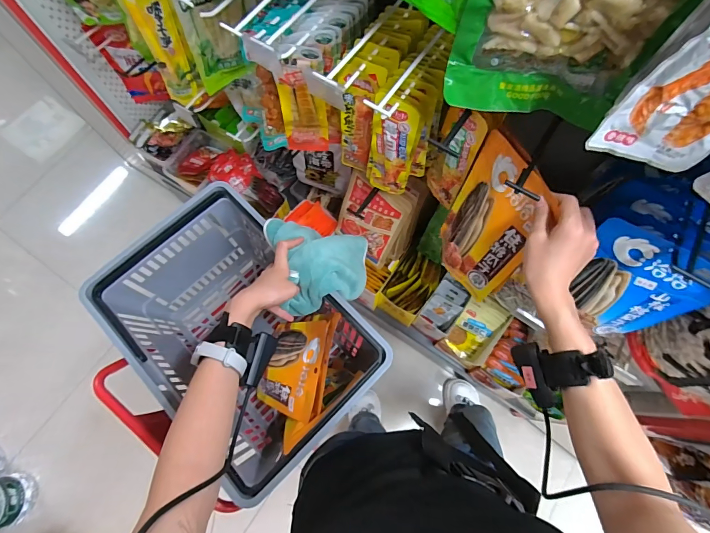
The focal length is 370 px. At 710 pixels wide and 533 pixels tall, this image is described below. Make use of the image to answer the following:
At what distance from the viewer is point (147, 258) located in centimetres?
61.8

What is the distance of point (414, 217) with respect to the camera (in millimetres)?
924

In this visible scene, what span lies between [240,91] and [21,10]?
525 mm

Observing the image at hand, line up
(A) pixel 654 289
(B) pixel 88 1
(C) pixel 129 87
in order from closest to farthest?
(A) pixel 654 289 → (B) pixel 88 1 → (C) pixel 129 87

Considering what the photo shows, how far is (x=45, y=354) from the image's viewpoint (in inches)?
58.68

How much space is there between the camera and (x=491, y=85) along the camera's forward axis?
0.416 m

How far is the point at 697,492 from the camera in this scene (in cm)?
55.2

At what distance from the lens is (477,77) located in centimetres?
41.4

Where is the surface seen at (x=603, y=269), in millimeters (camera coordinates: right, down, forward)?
(327, 4, 488)

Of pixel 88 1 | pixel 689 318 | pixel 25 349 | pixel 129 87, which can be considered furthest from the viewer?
pixel 25 349

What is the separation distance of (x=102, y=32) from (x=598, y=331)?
1.362 m

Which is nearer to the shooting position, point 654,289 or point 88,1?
point 654,289

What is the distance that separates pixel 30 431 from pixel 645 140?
1.962 metres

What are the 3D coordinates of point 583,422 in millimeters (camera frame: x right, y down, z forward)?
(222, 152, 361)

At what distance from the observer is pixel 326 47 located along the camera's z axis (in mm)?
576

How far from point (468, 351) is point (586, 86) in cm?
81.6

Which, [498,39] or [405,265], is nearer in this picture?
[498,39]

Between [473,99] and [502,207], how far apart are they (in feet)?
0.472

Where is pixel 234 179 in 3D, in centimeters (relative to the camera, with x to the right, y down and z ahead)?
(-39.1, -28.1, 120.1)

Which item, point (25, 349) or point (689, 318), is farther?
point (25, 349)

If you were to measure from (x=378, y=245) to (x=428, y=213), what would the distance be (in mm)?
147

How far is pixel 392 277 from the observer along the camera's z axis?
1004 millimetres

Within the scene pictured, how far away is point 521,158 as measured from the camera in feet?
1.496
